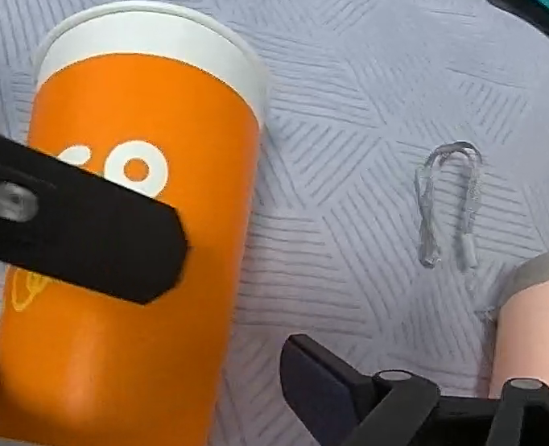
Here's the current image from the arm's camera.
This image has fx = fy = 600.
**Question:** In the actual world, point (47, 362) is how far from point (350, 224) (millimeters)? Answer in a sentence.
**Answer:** Point (47, 362) and point (350, 224) sit about 151 mm from each other.

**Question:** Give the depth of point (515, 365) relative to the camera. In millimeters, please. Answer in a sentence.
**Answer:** Seen from the camera, point (515, 365) lies at a depth of 195 mm.

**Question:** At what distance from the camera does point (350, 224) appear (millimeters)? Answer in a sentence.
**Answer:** Along the camera's viewing axis, point (350, 224) is 246 mm out.

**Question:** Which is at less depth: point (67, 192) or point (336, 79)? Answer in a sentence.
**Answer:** Measured from the camera, the closer of point (67, 192) and point (336, 79) is point (67, 192).

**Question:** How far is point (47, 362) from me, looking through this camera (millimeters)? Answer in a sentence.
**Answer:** Relative to the camera, point (47, 362) sits at a depth of 121 mm.

